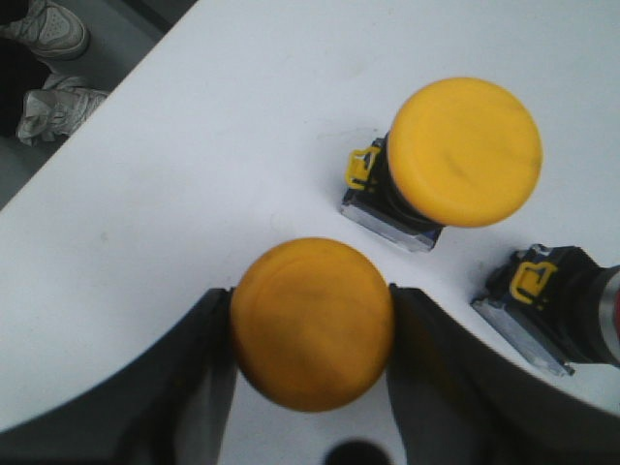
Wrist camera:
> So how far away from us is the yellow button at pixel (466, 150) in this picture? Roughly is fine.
12 centimeters
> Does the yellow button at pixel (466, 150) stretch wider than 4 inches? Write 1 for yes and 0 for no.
0
